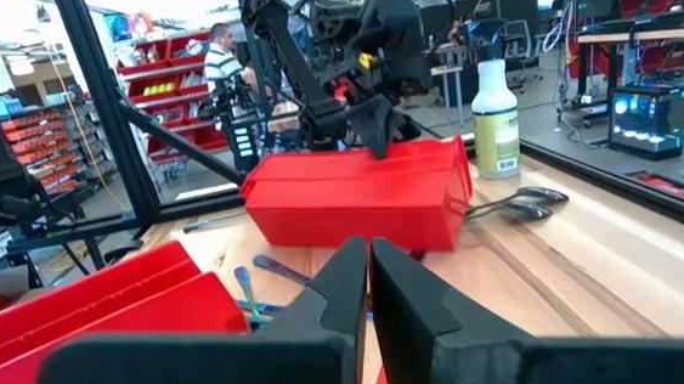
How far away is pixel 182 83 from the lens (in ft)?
11.69

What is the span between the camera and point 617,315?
12.88 inches

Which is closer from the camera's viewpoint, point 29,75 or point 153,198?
point 153,198

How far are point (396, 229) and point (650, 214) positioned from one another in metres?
0.29

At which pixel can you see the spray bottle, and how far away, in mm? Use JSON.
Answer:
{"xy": [495, 113], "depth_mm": 614}

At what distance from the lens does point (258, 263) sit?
1.725ft

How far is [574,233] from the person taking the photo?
0.45 m

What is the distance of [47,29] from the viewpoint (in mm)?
3709

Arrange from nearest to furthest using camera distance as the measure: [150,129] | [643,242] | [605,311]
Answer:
[605,311] < [643,242] < [150,129]

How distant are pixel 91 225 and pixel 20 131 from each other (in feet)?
11.15

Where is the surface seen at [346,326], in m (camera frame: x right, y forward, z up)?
(0.001, 0.060, -0.020)

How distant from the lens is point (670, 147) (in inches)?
115.26

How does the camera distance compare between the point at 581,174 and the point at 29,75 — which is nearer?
the point at 581,174

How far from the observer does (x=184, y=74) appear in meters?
3.56

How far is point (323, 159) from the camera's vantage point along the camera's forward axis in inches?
21.60

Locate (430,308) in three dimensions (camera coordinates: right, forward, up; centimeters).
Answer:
(1.5, 6.7, -2.0)

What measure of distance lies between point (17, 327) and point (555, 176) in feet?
2.23

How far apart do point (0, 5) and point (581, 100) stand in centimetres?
566.1
